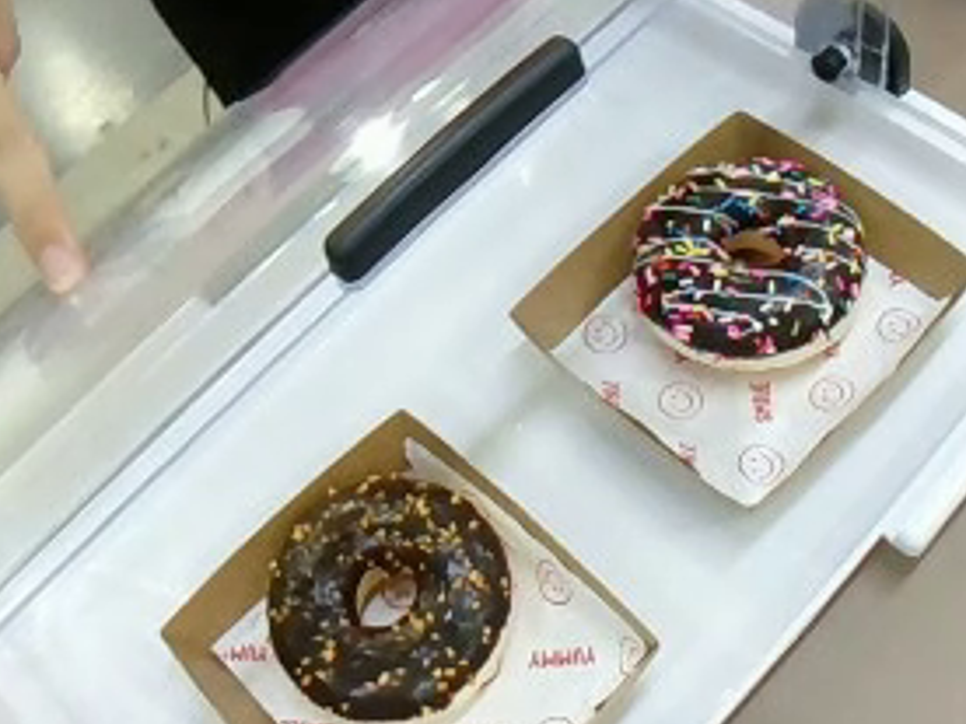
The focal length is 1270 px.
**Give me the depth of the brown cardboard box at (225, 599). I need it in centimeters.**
Close to 47.6 cm.

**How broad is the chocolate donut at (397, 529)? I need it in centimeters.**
9.1 cm

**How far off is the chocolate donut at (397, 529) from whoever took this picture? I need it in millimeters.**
That's 463 mm.

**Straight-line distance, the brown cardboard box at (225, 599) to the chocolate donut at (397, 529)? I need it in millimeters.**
It's about 76 mm.

